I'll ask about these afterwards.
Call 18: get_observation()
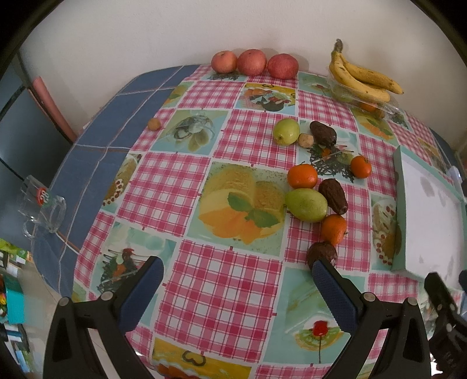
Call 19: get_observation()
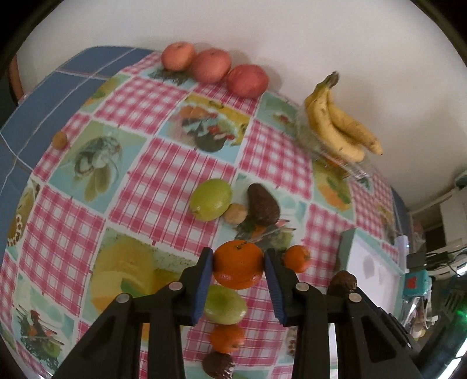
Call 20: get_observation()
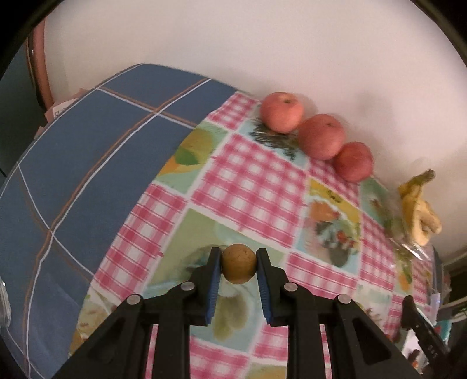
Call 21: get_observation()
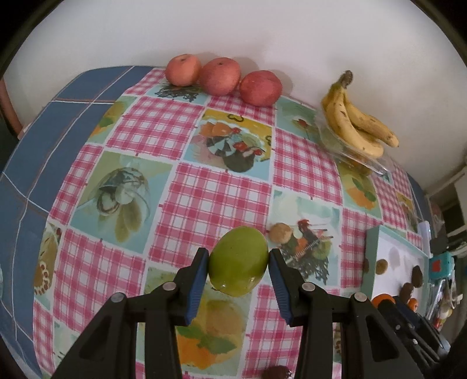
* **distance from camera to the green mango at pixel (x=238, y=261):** 10.3 centimetres
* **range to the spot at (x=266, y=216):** 21.9 centimetres
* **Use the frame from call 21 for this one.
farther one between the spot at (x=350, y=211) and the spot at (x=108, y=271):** The spot at (x=350, y=211)
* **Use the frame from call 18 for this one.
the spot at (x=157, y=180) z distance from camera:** 25.6 centimetres
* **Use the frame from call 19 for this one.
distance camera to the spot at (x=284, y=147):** 29.2 centimetres
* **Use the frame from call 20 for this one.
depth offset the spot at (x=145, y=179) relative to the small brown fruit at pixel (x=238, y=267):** 8.1 centimetres
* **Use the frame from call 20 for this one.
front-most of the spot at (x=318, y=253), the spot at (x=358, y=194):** The spot at (x=318, y=253)
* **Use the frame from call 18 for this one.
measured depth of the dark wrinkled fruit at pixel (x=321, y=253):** 17.2 centimetres
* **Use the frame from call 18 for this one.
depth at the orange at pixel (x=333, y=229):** 17.9 centimetres
